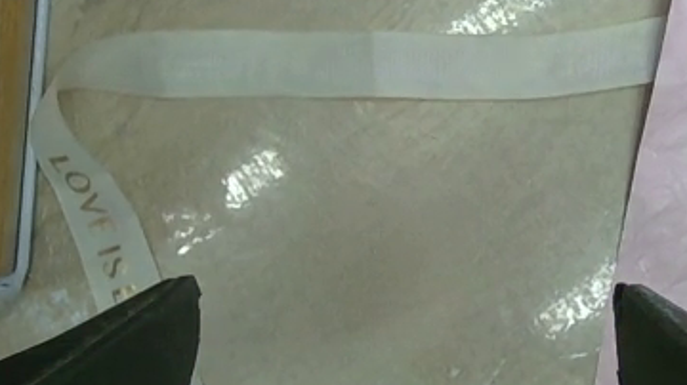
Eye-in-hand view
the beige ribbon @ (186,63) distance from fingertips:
0.17 m
